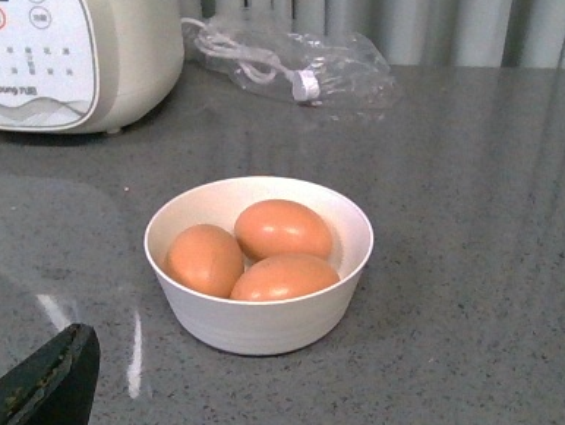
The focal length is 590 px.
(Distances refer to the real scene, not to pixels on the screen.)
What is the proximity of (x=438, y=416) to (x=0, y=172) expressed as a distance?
1.233ft

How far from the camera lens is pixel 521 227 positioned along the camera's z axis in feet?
1.29

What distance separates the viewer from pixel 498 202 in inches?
16.70

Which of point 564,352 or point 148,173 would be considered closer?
point 564,352

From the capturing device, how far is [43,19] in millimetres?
428

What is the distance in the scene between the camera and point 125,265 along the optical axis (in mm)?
353

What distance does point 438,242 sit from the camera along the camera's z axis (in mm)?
378

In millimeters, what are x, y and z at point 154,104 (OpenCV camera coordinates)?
(-117, -98, 529)

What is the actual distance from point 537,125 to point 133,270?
40.6 centimetres

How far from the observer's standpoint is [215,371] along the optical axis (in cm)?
28.1

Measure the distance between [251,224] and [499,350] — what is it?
145 mm

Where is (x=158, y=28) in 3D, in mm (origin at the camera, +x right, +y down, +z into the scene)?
(-108, -161, 506)

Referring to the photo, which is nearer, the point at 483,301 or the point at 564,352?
the point at 564,352

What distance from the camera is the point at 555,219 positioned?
1.326ft

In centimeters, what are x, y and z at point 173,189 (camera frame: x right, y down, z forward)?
(-8.2, -1.7, 43.6)

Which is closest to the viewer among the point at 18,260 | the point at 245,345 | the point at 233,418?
the point at 233,418

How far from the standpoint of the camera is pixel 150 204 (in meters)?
0.42

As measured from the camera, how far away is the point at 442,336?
0.992 feet

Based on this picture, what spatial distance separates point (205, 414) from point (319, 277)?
0.264ft

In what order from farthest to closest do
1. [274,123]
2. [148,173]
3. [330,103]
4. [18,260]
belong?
[330,103] → [274,123] → [148,173] → [18,260]

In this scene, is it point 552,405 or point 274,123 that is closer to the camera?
point 552,405

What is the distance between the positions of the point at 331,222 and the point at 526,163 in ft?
0.76
